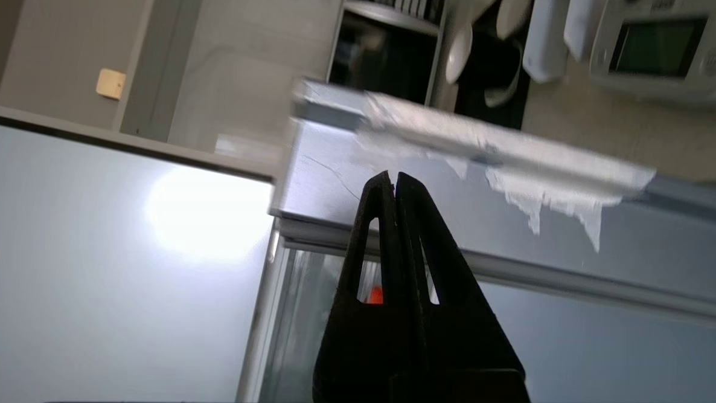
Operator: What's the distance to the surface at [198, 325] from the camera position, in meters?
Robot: Close to 0.663 meters.
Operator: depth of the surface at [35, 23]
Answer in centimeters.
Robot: Approximately 112.4 centimeters.
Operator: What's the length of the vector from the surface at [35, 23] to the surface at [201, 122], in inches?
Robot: The distance is about 20.5 inches.
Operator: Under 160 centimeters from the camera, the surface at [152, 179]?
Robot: yes
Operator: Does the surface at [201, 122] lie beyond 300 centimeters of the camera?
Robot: no
